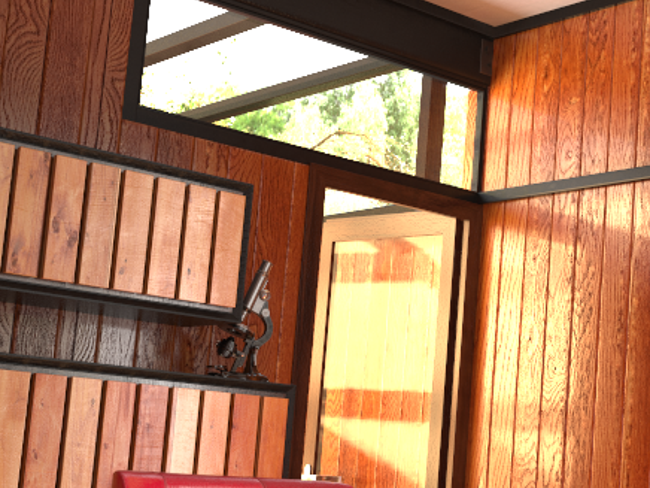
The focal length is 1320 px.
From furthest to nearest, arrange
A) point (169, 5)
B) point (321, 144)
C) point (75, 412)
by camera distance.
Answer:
point (321, 144) → point (169, 5) → point (75, 412)

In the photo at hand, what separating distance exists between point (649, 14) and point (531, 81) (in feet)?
1.76

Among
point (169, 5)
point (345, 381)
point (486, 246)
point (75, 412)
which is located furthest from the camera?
point (345, 381)

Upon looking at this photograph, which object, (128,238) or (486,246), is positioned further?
(486,246)

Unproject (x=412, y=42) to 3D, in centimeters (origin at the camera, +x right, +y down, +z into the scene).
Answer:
(30, -69, 452)

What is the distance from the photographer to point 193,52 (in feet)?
13.3

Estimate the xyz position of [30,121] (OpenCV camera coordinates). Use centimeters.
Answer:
(-79, -33, 370)

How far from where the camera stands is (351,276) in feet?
16.4

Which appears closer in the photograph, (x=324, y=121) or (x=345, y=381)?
(x=324, y=121)

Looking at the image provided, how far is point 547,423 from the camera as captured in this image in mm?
4224

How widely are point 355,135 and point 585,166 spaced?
76 cm

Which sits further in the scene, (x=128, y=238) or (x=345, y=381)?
(x=345, y=381)

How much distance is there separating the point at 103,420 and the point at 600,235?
1.69 meters

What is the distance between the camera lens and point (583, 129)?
4310 mm

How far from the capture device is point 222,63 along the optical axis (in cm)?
410

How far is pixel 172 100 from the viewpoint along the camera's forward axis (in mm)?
3984

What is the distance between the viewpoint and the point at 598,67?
4.30 metres

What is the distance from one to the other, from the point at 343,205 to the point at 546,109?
454 inches

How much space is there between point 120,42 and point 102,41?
0.18ft

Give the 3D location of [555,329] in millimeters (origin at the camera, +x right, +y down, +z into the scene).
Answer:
(751, 277, 4265)

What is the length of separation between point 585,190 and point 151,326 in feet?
4.78

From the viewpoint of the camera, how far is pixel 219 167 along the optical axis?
4.03 metres

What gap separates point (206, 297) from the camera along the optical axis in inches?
143
